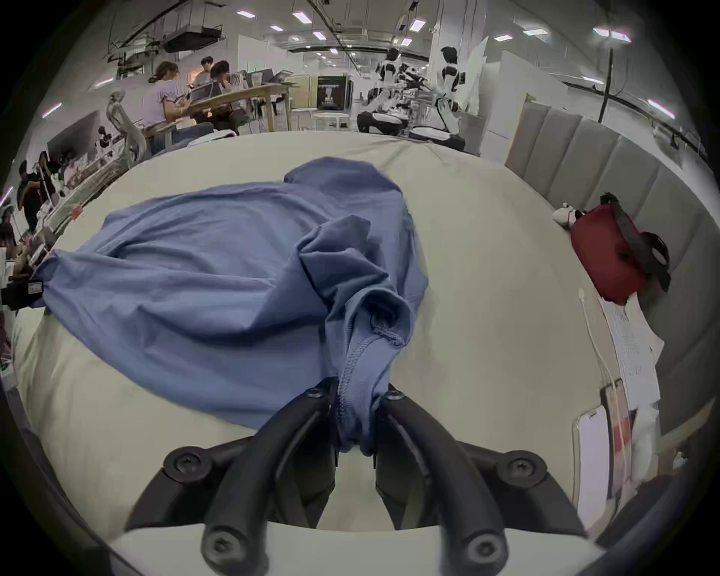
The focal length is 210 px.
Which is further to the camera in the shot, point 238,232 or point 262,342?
point 238,232

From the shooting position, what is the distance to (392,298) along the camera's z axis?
122 millimetres

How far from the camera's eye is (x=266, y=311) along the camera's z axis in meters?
0.134

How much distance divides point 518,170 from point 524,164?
0.125 ft

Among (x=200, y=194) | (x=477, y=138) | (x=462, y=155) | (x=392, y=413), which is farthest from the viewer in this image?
(x=477, y=138)

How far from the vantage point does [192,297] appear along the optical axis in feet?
0.472

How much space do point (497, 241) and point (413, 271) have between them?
0.176 metres

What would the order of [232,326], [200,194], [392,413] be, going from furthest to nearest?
[200,194] > [232,326] > [392,413]

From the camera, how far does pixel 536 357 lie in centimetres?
15.3

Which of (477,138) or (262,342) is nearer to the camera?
(262,342)

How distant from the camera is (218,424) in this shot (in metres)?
0.101

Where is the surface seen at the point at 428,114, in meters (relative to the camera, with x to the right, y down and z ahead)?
(1.018, -2.572, 2.362)

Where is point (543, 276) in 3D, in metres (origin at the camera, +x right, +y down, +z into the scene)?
(0.263, -0.016, 0.231)

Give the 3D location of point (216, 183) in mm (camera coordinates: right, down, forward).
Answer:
(-273, -200, 314)

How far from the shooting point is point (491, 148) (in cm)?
200.6

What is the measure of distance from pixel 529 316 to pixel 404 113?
4056 mm

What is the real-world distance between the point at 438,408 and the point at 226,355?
15.3 cm

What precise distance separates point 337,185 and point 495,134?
2.934 m

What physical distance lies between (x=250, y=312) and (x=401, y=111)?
13.489 ft

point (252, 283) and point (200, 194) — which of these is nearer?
point (252, 283)

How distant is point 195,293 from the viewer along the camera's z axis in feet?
0.486

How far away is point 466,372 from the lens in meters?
0.144

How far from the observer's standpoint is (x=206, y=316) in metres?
0.134
